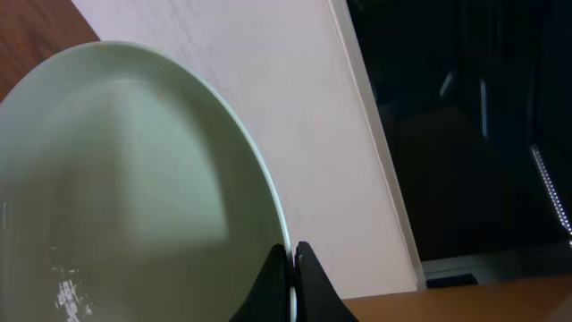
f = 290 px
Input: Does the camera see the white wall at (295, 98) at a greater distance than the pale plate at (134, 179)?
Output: yes
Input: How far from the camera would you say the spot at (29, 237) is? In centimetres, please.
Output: It's 13.6 centimetres away.
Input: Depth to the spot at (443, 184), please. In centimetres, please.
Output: Maybe 82.7 centimetres.
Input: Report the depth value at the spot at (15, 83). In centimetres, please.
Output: About 33.0 centimetres.
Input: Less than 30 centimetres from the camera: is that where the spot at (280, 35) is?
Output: no
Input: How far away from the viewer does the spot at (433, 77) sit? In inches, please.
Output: Its depth is about 25.5 inches.
